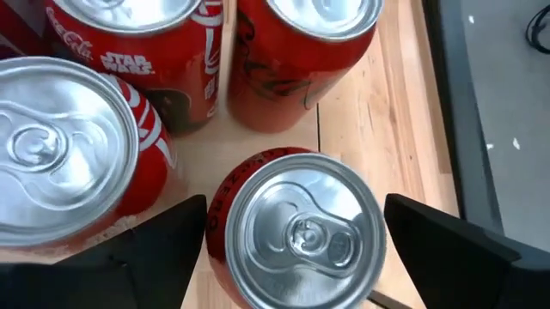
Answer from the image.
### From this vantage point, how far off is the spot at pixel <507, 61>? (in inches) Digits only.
61.7

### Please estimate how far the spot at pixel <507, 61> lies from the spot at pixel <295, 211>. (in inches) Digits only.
81.1

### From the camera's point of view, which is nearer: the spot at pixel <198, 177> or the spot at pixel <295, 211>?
spot at pixel <295, 211>

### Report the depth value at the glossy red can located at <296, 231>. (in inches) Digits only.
3.4

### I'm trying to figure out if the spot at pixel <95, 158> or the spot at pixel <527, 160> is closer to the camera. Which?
spot at pixel <95, 158>

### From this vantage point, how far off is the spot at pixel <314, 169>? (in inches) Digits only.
3.6

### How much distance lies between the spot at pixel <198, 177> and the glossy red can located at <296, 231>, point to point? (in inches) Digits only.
6.7

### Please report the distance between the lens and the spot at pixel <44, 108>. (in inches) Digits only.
3.2

